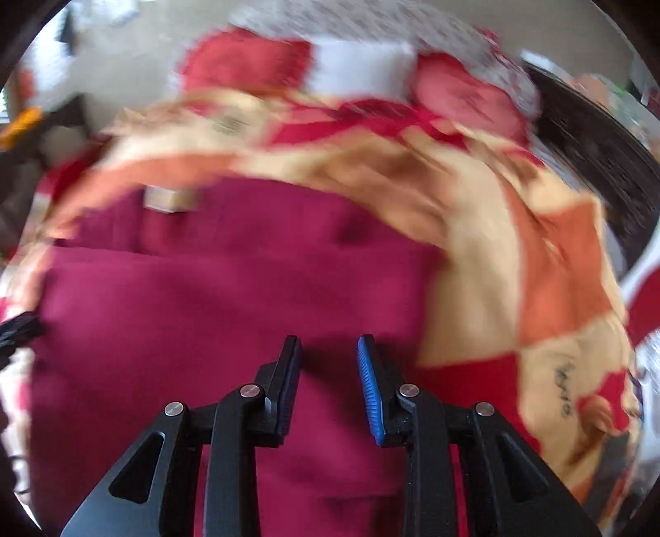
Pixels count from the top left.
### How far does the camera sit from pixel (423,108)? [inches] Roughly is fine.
22 inches

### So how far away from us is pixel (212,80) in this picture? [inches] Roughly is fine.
18 inches

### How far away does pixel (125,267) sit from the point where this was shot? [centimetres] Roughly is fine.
15 centimetres

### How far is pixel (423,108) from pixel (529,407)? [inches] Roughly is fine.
29 inches

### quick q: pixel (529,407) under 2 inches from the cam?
No

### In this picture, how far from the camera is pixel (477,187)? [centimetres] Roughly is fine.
21 centimetres

